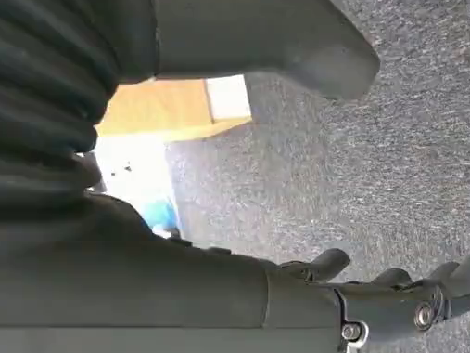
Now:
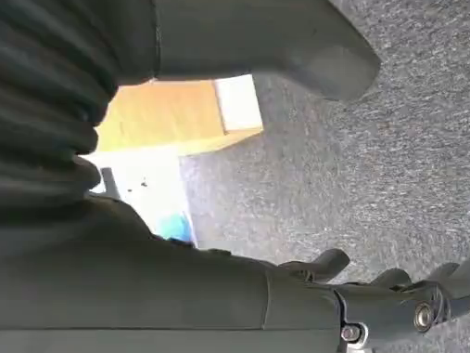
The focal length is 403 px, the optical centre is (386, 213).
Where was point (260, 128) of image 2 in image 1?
[249, 118]
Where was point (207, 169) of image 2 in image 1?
[193, 156]
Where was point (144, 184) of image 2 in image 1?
[128, 168]
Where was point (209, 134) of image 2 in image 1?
[197, 122]
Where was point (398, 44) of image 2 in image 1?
[388, 41]
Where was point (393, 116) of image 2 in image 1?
[382, 112]
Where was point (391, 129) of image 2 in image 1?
[380, 125]
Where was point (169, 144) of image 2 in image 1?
[155, 131]
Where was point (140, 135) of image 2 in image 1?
[126, 121]
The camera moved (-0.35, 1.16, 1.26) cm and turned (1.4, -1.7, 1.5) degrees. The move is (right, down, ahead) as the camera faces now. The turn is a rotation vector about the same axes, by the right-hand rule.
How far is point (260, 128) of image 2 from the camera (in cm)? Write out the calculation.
Same point in image 1: (249, 118)
Lens distortion: small
Without the rotation = (249, 118) rotated by (-1.4, 1.7, -1.5) degrees = (261, 133)
Shift in y = 133 - 128 = 5 px, too small to triangulate
Estimated depth ≈ 133.9 cm
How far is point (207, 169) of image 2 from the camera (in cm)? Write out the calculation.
Same point in image 1: (193, 156)
Lens distortion: small
Without the rotation = (193, 156) rotated by (-1.4, 1.7, -1.5) degrees = (207, 172)
Shift in y = 172 - 169 = 3 px, too small to triangulate
Estimated depth ≈ 184.4 cm
